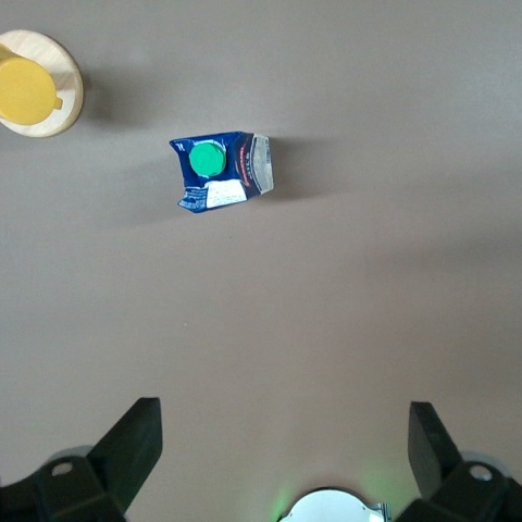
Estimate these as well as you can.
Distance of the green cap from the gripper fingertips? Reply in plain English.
I'd put it at 29.0 cm.

